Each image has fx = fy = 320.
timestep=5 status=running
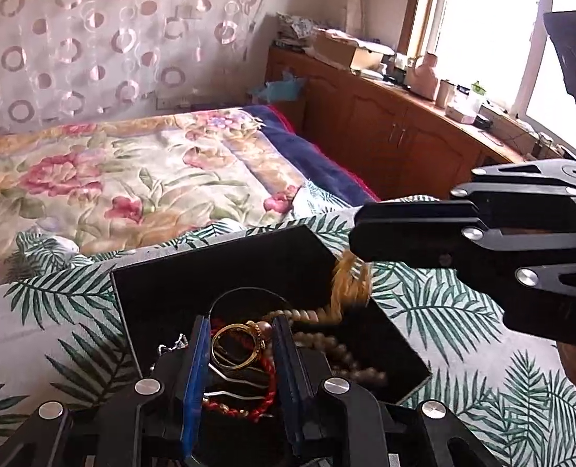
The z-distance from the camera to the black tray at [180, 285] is 18 cm.
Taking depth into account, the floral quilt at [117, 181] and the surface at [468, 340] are 86 cm apart.
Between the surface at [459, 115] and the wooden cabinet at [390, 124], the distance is 34 cm.
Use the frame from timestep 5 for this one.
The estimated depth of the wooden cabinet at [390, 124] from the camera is 141 cm.
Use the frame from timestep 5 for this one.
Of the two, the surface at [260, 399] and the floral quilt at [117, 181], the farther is the floral quilt at [117, 181].
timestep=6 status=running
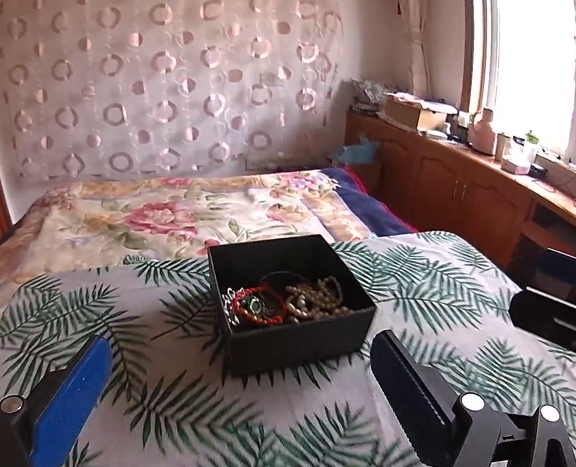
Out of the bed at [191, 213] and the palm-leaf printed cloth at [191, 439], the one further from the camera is the bed.
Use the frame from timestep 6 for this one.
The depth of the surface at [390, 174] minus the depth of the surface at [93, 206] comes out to 83 cm.
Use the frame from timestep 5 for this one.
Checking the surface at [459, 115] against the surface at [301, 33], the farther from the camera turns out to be the surface at [301, 33].
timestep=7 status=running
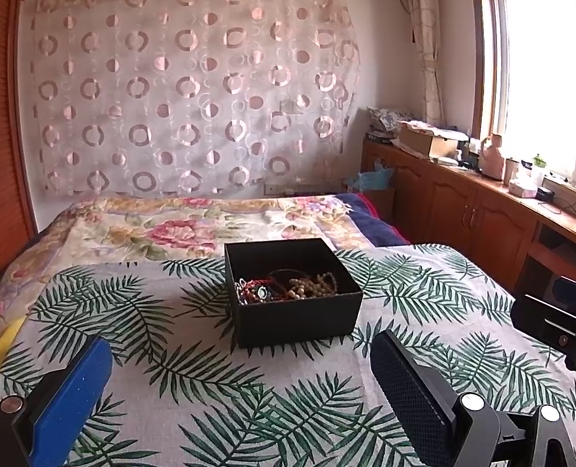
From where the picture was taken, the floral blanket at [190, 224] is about 128 cm away.
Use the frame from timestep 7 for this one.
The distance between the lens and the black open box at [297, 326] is 31 cm.
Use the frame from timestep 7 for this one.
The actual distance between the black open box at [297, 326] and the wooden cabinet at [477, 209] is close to 144 cm.
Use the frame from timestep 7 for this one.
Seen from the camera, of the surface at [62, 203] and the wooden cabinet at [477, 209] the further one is the surface at [62, 203].
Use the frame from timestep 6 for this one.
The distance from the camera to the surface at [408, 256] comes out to 44 cm.
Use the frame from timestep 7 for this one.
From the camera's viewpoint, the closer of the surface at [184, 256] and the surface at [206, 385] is the surface at [206, 385].
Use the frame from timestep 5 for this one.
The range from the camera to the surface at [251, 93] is 179 cm.
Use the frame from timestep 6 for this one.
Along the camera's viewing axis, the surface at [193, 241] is 96 cm out.
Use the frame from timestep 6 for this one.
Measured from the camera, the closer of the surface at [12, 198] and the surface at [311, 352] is the surface at [311, 352].
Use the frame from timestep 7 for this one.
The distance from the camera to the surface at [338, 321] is 32 cm.
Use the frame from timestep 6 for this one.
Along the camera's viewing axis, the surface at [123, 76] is 161 cm out.
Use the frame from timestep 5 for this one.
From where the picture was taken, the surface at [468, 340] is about 24 cm away.
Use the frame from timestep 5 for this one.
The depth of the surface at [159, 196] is 76 cm.
